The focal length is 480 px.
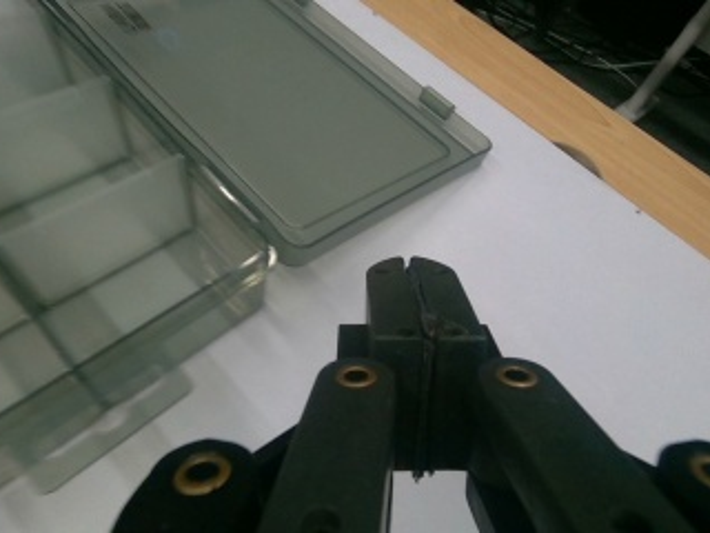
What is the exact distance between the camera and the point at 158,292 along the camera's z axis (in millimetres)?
182

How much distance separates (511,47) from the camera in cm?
35.3

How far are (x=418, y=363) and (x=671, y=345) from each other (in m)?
0.183

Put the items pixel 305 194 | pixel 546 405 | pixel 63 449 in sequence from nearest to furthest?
pixel 546 405 → pixel 63 449 → pixel 305 194

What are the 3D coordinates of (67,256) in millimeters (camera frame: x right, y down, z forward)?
(-95, -3, 160)

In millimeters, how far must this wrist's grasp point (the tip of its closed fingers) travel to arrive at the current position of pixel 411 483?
80

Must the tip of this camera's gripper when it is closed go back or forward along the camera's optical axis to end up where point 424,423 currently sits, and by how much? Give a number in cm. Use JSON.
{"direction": "back", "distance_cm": 3.0}

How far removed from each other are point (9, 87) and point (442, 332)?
22.1 centimetres

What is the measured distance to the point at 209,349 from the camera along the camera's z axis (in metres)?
0.174

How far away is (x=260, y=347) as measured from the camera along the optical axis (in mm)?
178

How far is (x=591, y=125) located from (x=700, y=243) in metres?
0.101

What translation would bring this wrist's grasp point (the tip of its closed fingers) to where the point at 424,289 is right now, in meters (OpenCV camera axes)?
(0.003, -0.004, -0.017)

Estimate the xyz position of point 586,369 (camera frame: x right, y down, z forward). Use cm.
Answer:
(9.5, 4.2, 19.5)

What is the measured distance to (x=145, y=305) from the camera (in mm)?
179

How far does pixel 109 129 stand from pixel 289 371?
0.399ft

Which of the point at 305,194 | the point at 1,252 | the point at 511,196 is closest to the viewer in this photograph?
the point at 1,252

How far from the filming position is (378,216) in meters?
0.219

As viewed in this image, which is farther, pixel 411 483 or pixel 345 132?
pixel 345 132

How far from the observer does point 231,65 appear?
0.257 m

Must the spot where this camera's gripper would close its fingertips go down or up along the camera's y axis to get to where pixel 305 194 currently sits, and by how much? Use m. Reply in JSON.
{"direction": "up", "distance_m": 0.041}

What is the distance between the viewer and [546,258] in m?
0.223

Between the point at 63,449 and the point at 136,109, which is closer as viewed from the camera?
the point at 63,449

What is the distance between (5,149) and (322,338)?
0.431 feet

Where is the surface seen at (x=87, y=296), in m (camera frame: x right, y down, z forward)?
(-0.097, 0.011, 0.176)

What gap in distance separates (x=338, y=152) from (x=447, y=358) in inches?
6.75

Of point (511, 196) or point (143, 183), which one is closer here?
point (143, 183)

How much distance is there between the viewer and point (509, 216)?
0.234m
